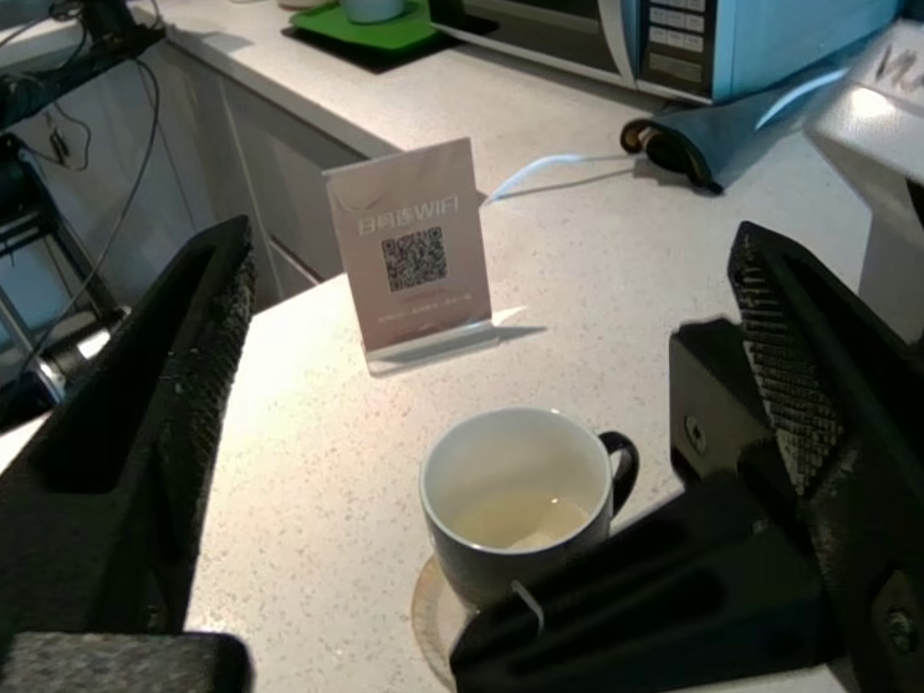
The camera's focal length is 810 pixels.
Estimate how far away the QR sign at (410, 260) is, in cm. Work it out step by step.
Physical size ≈ 4.3 cm
Endpoints: (385, 267), (444, 252)
Apparent size = √((444 − 385)² + (267 − 252)²) = 61 px
Distance from the camera = focal length × physical size ÷ apparent size = 810 × 4.3 ÷ 61 = 57.1 cm
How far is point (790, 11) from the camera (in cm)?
79.6
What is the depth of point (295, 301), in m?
0.69
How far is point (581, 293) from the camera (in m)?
0.64
